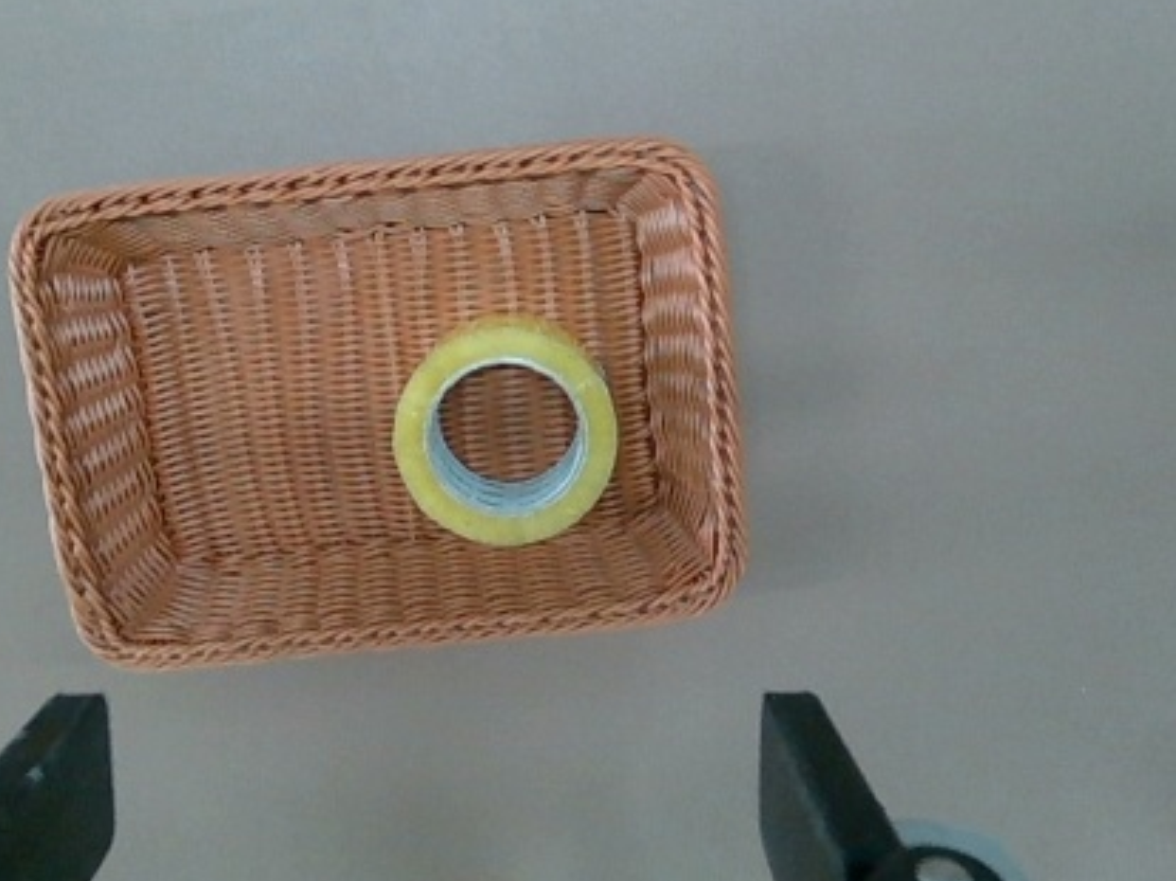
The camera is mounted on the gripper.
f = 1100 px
If someone wrote a plus sign in front of their answer for the length of the brown basket at <225, 333> minus the length of the tape at <484, 510>, did they err?
no
If claim one is that the tape at <484, 510> is narrower than the brown basket at <225, 333> and claim two is that the tape at <484, 510> is wider than the brown basket at <225, 333>, which is accurate, claim one or claim two?
claim one
If the robot turns its camera a little to the right, does the brown basket at <225, 333> move toward the middle of the view?
no
To protect a centred gripper from the brown basket at <225, 333>, on which side should a bumper pad go, right or left?
left
